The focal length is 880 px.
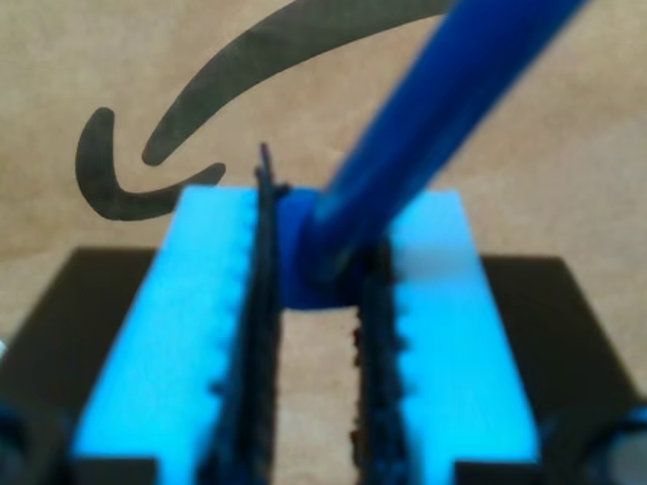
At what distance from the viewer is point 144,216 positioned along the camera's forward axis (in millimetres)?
331

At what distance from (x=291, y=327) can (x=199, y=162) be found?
94 mm

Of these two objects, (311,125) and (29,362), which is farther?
(311,125)

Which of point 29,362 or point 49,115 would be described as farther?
point 49,115

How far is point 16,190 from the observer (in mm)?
324

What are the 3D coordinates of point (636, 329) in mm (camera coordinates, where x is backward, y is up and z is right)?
(-373, -37, 132)

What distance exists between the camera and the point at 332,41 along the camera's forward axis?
0.933 ft

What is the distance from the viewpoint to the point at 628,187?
1.078 feet

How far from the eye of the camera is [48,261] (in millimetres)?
346

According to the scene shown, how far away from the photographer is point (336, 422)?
410 millimetres

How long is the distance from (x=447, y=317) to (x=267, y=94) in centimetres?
22.4

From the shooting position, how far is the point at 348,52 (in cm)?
28.9

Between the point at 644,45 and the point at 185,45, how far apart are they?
0.499ft

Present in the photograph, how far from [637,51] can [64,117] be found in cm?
19.5

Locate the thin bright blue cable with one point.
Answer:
(478, 61)

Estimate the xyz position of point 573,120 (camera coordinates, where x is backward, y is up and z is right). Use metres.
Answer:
(-0.310, 0.043, 0.089)

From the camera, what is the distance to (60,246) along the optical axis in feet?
1.121
